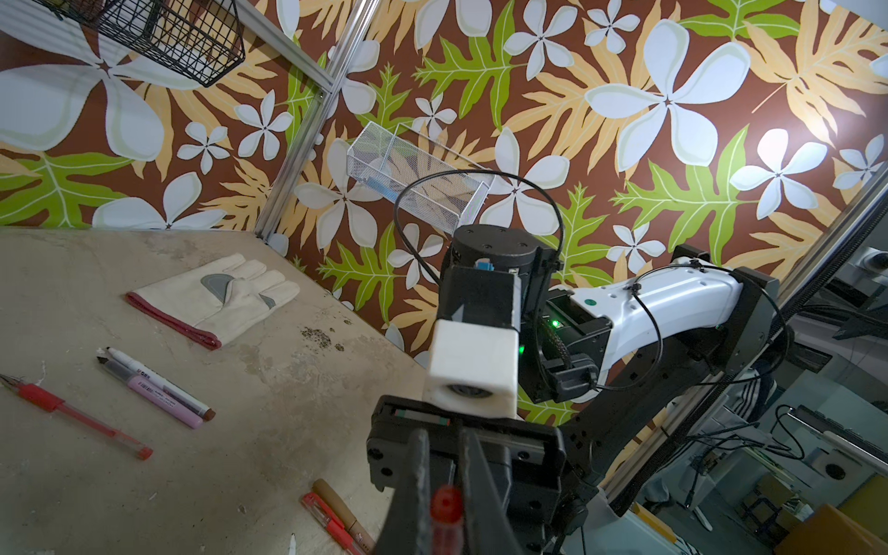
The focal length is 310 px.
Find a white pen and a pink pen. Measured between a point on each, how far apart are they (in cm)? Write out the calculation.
White pen: pixel (121, 357), depth ≈ 33.2 cm
Pink pen: pixel (137, 382), depth ≈ 31.8 cm
Offset in the image plane ≈ 3.6 cm
Depth offset = 33.2 − 31.8 = 1.4 cm
Total distance = √(offset in the image plane² + depth offset²) = √(3.6² + 1.4²) = 3.9 cm
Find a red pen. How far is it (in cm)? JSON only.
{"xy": [312, 502], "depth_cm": 32.4}
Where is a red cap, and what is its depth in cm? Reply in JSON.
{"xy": [448, 498], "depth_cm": 7.4}
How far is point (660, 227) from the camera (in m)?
0.621
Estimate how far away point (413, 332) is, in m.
0.774
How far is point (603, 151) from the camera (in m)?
0.629
